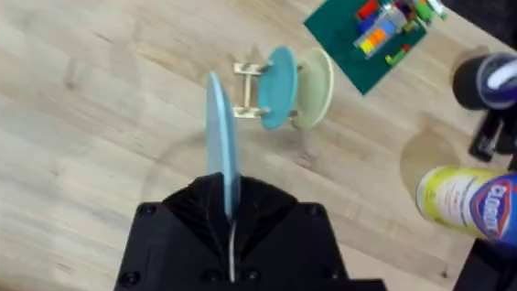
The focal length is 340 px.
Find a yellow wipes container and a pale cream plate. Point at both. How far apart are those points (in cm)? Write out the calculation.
Yellow wipes container: at (471, 201), depth: about 48.0 cm
Pale cream plate: at (316, 87), depth: about 46.6 cm
Gap in the image plane: about 27.9 cm
Depth gap = 48.0 - 46.6 = 1.4 cm
Total distance = sqrt(gap in the image plane^2 + depth gap^2) = sqrt(27.9^2 + 1.4^2) = 27.9 cm
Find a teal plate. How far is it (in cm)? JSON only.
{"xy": [279, 84], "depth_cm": 45.9}
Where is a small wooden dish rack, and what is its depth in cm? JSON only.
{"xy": [250, 87], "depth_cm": 52.3}
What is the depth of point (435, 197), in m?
0.546
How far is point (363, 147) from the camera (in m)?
0.571
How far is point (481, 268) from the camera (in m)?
0.880
